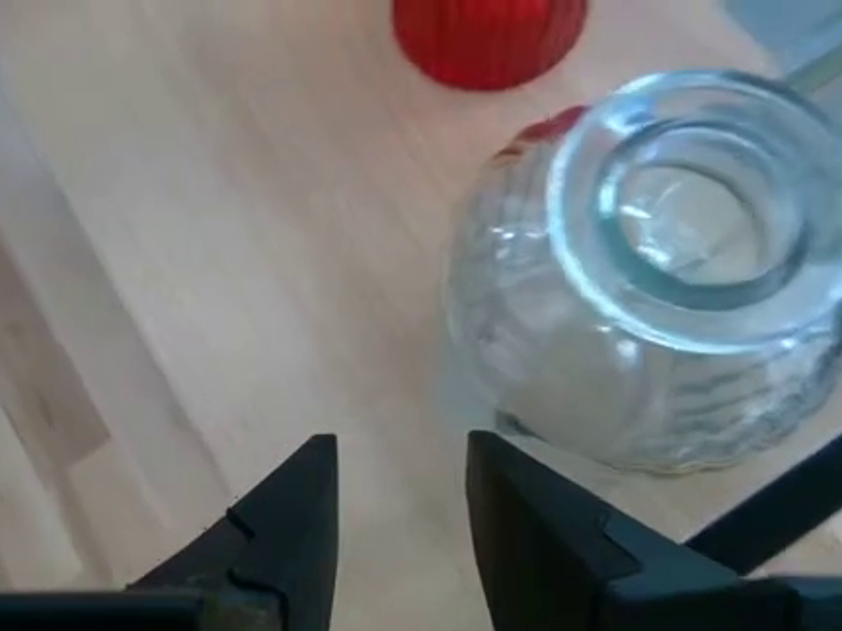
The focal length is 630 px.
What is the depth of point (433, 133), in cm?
18.7
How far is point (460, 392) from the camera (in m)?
0.167
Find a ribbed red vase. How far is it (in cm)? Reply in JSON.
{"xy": [484, 45], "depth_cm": 17.2}
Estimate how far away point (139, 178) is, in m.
0.195
